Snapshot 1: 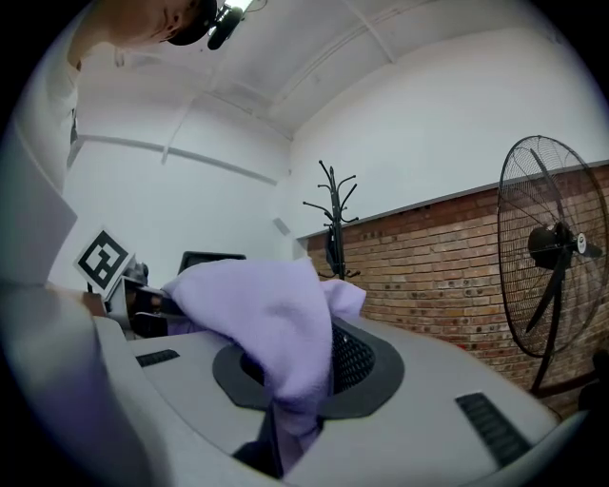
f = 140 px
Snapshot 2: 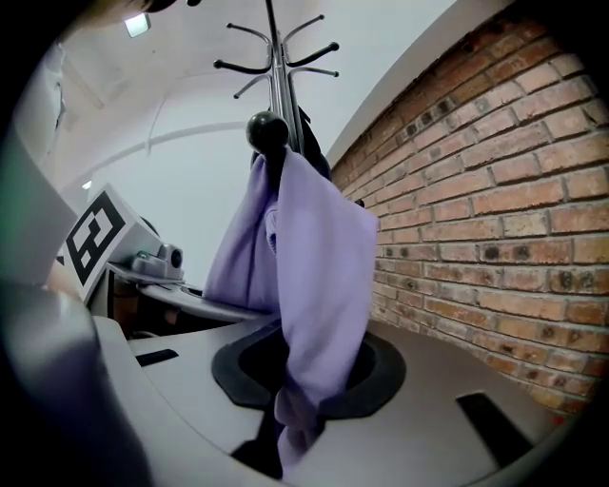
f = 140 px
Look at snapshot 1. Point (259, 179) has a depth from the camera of 5 ft.
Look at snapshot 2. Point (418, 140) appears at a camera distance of 1 ft.
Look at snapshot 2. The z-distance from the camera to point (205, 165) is 3 ft.
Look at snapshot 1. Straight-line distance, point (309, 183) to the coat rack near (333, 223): 3 ft.
